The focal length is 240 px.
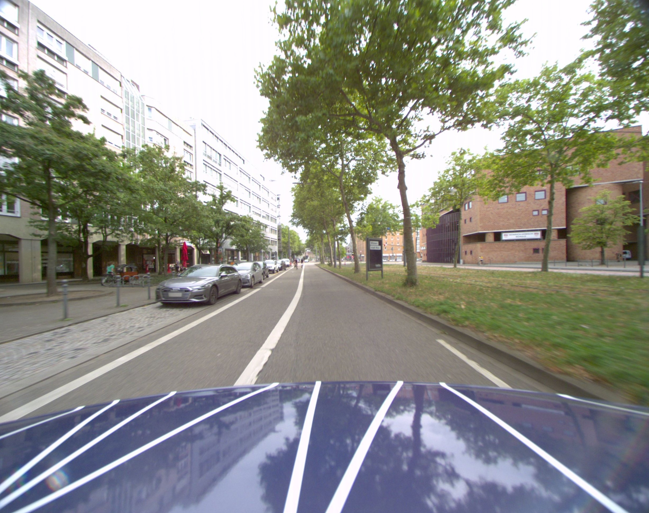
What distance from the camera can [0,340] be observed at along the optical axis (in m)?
4.98

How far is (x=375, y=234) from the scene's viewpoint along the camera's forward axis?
55.1 meters

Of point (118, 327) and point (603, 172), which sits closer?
point (118, 327)

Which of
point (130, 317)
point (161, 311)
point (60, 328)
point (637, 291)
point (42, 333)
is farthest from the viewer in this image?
point (637, 291)

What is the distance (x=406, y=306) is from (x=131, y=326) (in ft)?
25.3

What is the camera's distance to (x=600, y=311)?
627 centimetres

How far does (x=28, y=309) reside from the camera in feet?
27.0

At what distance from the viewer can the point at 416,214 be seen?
37223mm

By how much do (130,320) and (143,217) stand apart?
12.1 metres

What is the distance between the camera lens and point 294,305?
877 centimetres

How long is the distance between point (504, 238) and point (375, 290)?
46204 mm

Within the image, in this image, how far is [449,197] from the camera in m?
27.3

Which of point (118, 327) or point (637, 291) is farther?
point (637, 291)

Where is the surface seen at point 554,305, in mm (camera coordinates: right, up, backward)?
(6176, -1339, -6657)

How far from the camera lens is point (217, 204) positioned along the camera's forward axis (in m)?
22.4

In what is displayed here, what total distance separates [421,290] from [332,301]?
3.57 m

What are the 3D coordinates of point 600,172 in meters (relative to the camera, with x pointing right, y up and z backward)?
(43.57, 13.20, -39.71)

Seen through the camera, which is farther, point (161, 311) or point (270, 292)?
point (270, 292)

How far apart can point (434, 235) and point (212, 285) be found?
63.7 meters

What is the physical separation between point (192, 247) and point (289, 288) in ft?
88.8

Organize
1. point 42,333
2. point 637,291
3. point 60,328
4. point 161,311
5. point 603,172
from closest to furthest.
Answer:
point 42,333, point 60,328, point 161,311, point 637,291, point 603,172

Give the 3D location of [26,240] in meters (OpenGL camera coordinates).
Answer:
(-21.45, 1.11, -16.86)

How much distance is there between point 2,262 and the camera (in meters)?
17.5
